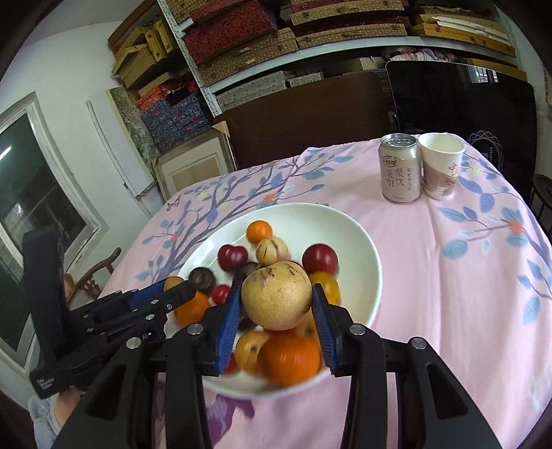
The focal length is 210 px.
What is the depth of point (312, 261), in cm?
21.4
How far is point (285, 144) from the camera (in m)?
1.019
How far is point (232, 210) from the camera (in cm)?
41.4
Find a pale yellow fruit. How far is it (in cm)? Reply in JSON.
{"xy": [276, 293], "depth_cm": 10.6}
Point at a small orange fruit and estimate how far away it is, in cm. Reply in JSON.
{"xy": [190, 312], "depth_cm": 21.2}
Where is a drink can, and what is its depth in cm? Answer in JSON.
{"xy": [399, 153], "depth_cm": 22.7}
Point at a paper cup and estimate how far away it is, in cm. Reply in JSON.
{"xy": [445, 162], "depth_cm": 19.8}
